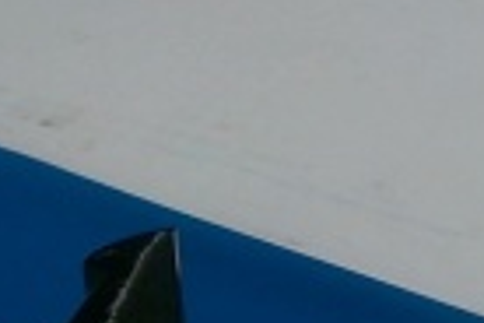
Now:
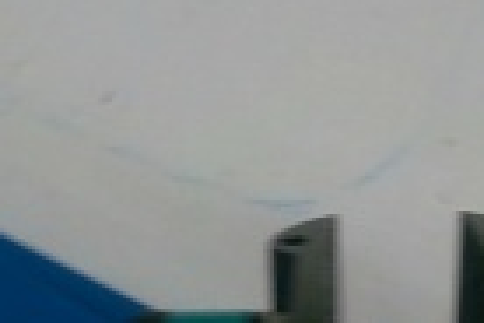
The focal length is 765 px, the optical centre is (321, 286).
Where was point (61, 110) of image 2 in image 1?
[345, 192]
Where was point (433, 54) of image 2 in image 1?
out of view
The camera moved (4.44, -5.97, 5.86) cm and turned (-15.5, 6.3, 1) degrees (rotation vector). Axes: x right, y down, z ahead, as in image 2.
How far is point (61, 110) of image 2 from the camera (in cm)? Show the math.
Same point in image 1: (345, 192)
Lens distortion: small
Without the rotation = (345, 192) rotated by (15.5, -6.3, -1) degrees = (255, -31)
Parallax in x = 255 - 61 = 194 px
Pixels from centre = 255 - 321 = -66 px
Depth = (focal length · move right - pixels from centre · move ahead) / parallax = (765 · 4.44 - (-66) · 5.86) / 194 = (3396.6 - (-386.76)) / 194 = 3783.36 / 194 = 19.5 cm
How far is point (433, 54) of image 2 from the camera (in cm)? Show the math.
Same point in image 1: out of view, so can't triangulate
Estimated depth ≈ 19.6 cm
